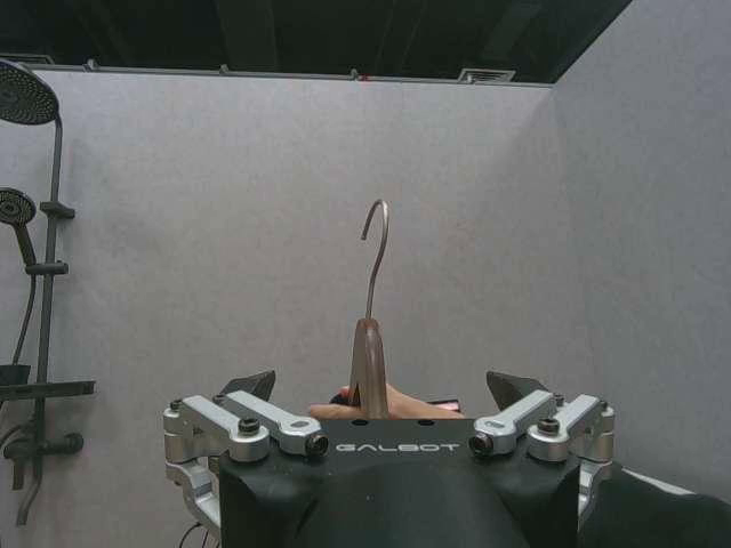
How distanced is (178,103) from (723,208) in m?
1.69

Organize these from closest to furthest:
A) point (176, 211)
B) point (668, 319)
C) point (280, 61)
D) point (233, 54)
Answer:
1. point (668, 319)
2. point (176, 211)
3. point (233, 54)
4. point (280, 61)

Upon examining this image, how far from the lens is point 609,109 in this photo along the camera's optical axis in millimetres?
1504

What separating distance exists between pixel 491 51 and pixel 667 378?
3462 millimetres

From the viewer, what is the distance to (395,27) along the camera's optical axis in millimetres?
3830

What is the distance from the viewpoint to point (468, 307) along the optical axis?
5.236 ft

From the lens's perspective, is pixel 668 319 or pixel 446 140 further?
pixel 446 140

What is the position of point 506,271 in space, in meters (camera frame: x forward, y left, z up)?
(1.644, -0.540, 0.023)

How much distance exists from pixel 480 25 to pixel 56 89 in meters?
3.49

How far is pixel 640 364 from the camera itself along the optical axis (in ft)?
4.60

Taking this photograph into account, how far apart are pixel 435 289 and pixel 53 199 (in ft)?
4.20

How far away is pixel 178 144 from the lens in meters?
1.55

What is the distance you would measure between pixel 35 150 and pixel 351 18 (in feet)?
9.59

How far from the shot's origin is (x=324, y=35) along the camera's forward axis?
150.53 inches

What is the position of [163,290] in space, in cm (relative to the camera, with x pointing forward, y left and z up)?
(145.0, 63.9, -4.3)

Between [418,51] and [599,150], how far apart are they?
10.263 ft

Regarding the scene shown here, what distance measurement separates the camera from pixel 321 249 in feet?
5.10

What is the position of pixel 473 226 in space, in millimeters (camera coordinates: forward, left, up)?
(1657, -420, 188)

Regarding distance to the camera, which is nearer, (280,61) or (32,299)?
(32,299)

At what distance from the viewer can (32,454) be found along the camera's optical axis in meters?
1.23

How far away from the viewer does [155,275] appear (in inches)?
57.30

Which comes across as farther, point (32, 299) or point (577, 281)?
point (577, 281)

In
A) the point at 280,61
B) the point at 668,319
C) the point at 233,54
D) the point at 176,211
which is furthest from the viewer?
the point at 280,61
